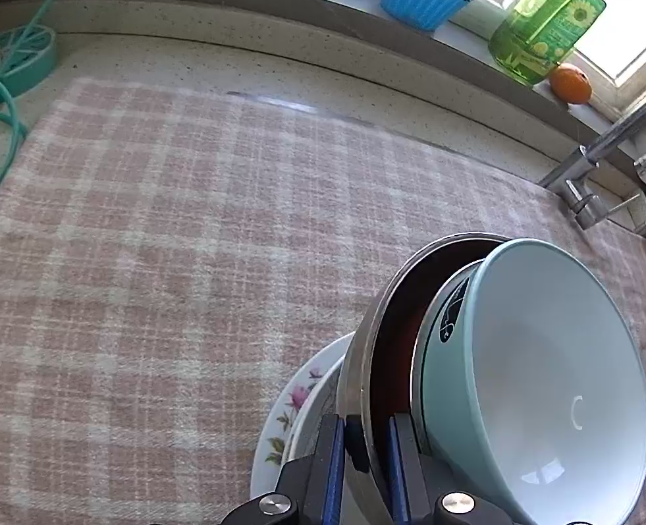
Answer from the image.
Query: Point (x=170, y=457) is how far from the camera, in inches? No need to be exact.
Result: 7 inches.
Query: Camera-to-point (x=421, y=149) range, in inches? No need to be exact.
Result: 15 inches.
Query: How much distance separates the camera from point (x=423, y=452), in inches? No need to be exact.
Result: 4 inches.
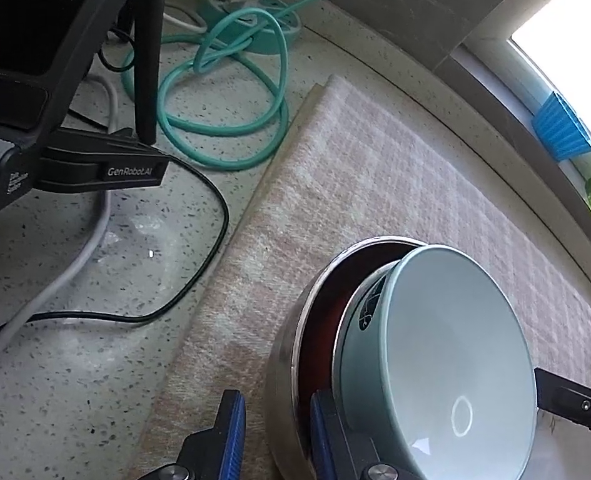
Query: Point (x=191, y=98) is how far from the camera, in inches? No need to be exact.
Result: 12 inches.
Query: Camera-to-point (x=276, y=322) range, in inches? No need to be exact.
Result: 8 inches.
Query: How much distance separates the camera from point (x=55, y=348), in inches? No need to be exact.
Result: 7 inches.
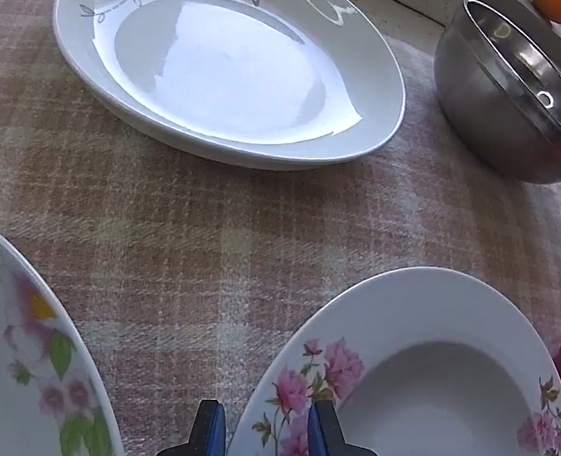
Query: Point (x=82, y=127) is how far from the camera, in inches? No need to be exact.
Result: 6 inches.
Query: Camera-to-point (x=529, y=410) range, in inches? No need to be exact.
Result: 7 inches.
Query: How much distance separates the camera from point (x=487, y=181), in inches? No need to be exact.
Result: 11 inches.
